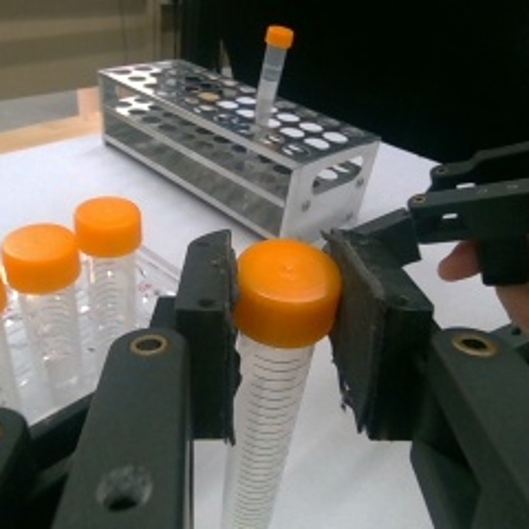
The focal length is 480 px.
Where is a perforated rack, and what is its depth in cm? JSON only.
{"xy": [281, 173], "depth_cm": 33.5}
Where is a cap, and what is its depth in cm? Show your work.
Pixel: (38, 247)
Edge pixels: (6, 266), (79, 250)
Size in the image = sqrt((79 - 6)^2 + (266 - 250)^2) = 75 px
Real size ≈ 2.0 cm
Depth = focal length * real size / size in the image = 480 * 2.0 / 75 = 12.8 cm
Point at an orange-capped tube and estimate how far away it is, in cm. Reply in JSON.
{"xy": [287, 274], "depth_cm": 9.8}
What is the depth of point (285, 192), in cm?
33.4
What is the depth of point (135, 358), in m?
0.07
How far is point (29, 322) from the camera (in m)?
0.14
